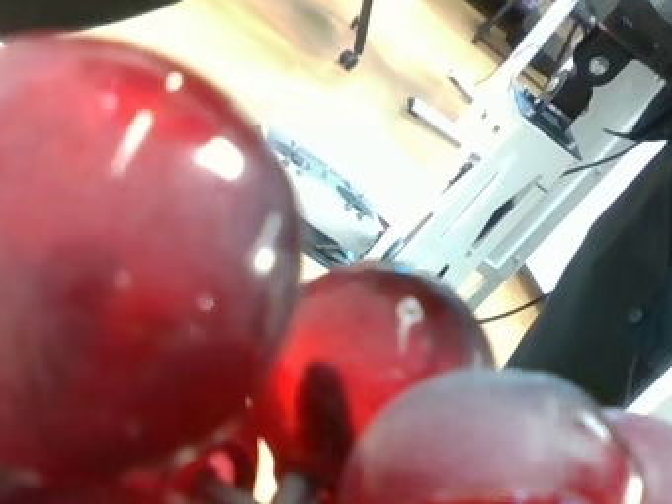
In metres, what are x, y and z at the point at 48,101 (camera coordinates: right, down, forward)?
(-0.017, -0.009, 0.074)

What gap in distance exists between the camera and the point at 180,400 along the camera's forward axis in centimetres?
7.6

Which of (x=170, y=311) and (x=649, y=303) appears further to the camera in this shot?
(x=649, y=303)

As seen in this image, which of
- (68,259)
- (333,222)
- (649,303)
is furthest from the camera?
(333,222)

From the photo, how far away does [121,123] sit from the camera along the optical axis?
0.07m

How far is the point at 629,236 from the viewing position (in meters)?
1.08

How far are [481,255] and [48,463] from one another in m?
1.12

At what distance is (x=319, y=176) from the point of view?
1.47m

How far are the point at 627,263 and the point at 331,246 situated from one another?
0.44 meters

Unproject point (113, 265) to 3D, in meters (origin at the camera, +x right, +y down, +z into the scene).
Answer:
(-0.013, 0.001, 0.071)

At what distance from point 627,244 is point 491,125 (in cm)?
16.6

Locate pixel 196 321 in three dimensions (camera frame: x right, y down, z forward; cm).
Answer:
(-0.9, 0.4, 7.4)

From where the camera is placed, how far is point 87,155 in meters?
0.07

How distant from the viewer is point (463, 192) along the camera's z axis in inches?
44.31

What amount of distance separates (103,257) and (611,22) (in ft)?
3.24

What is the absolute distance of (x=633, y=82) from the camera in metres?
1.11

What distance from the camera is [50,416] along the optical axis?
7.3cm

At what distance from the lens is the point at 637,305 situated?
1046 mm

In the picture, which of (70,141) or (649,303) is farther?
(649,303)

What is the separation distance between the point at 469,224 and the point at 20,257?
1088 mm

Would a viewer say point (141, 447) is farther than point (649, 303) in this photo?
No

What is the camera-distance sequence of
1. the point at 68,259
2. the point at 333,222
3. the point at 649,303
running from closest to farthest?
the point at 68,259
the point at 649,303
the point at 333,222
